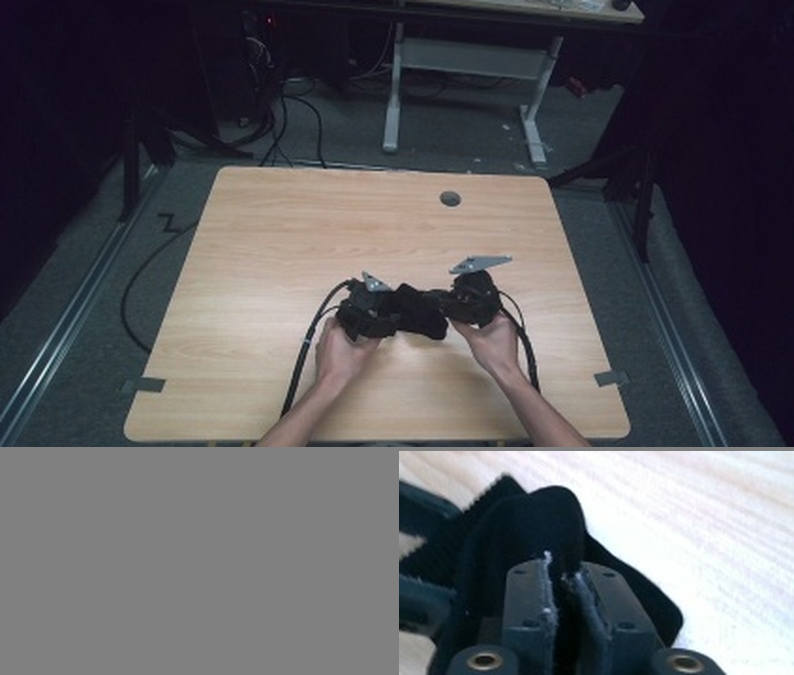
The vector from the surface at <773, 639> to the surface at <633, 560> has a length of 6.3 cm.
In camera coordinates, the surface at <633, 560> has a depth of 19.3 cm.
The picture puts the surface at <773, 639> at a depth of 17.4 cm.
